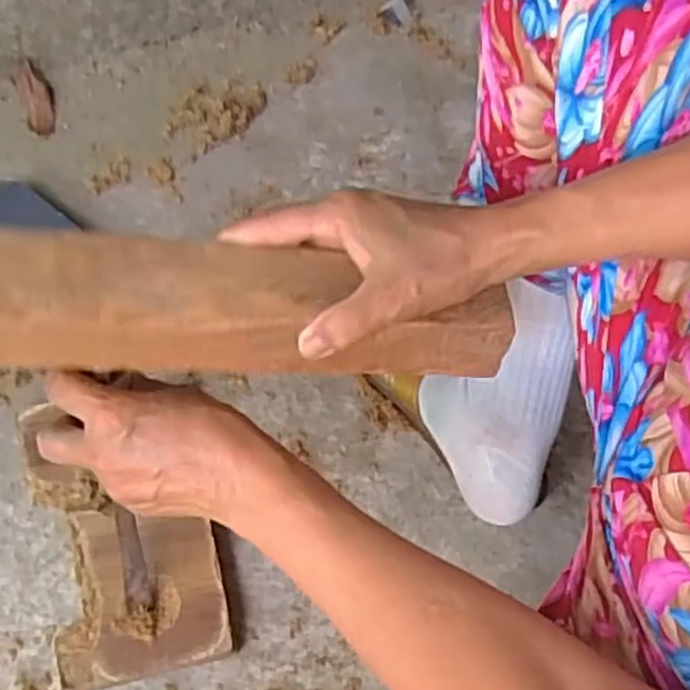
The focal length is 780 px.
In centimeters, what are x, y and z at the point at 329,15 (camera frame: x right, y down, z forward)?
(-1.4, -30.5, 80.7)

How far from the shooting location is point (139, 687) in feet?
1.719

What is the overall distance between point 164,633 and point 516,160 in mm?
385

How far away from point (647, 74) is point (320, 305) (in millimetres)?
197

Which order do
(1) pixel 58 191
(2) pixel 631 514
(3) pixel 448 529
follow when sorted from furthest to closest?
(1) pixel 58 191, (3) pixel 448 529, (2) pixel 631 514

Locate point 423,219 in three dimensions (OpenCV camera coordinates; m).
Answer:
(0.038, -0.057, 0.391)

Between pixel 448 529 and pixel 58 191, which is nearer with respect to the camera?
pixel 448 529

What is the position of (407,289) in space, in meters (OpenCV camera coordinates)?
(0.030, -0.024, 0.387)

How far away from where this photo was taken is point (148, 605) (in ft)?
1.750

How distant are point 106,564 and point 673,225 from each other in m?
0.422

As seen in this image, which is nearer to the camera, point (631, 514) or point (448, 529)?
point (631, 514)

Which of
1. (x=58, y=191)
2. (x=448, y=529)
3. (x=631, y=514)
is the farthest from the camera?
(x=58, y=191)

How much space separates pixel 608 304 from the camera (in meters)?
0.432

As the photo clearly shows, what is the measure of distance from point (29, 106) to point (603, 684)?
650 mm

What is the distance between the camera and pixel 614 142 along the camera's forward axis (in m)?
0.424

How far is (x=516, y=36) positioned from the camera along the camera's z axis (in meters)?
0.454

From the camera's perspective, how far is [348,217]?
0.398 metres

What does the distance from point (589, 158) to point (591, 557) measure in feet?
0.692

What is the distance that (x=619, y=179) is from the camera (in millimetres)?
385

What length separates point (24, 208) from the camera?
2.195 ft

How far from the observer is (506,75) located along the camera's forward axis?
0.462 m

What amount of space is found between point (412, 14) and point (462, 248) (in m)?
0.506
